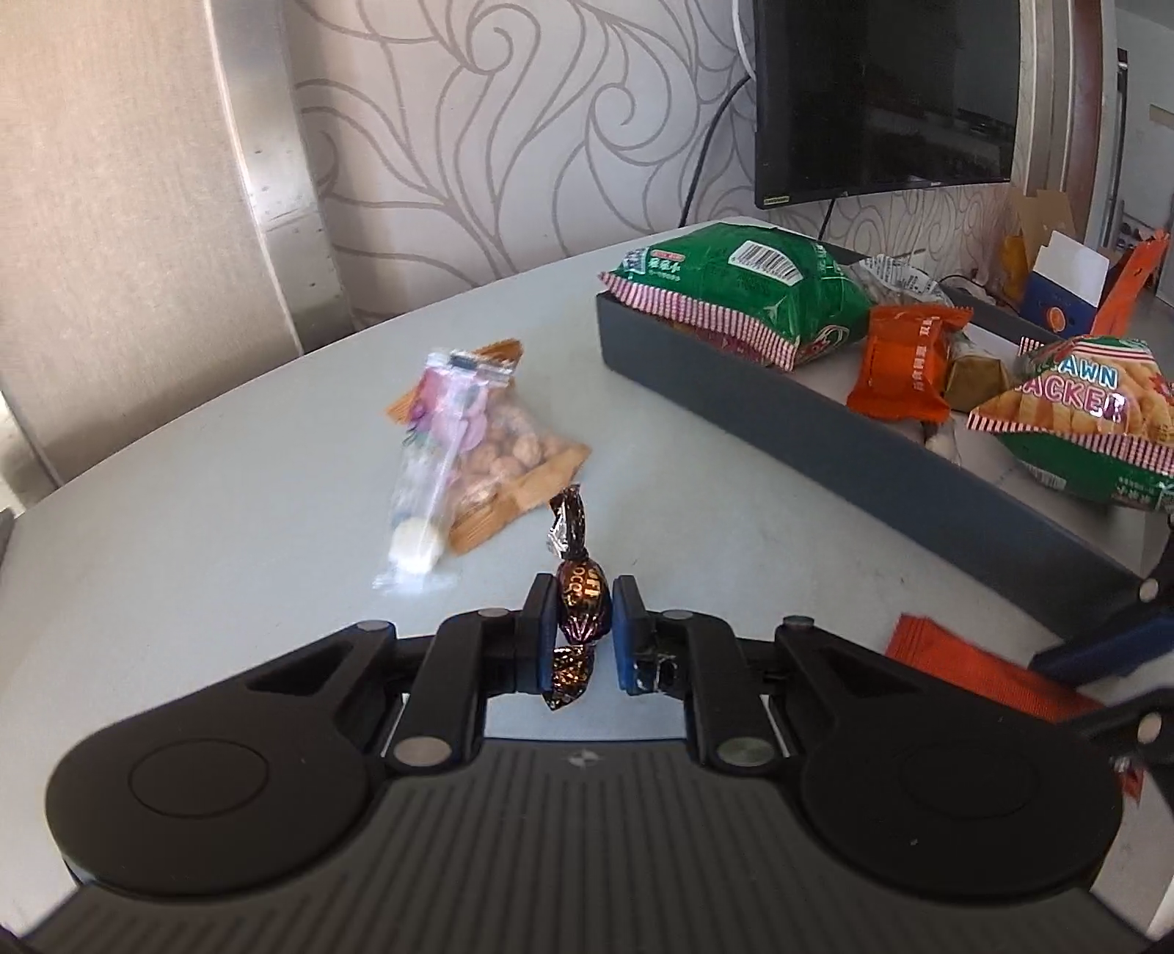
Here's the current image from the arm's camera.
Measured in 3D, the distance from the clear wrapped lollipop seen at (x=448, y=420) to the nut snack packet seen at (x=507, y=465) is 2.9 centimeters.
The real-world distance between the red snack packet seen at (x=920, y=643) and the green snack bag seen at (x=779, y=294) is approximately 14.1 centimeters.
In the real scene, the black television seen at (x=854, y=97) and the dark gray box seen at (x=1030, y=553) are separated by 65.9 centimeters, point to point.
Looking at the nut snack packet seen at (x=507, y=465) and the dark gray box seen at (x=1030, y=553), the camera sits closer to the dark gray box.
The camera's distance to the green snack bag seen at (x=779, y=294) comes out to 20.4 centimeters.
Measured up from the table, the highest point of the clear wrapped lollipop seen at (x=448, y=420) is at 5.3 centimeters.
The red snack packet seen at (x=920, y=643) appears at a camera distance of 14.4 centimeters.
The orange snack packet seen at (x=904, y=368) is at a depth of 21.2 centimeters.
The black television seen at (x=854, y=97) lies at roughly 52.6 centimeters from the camera.
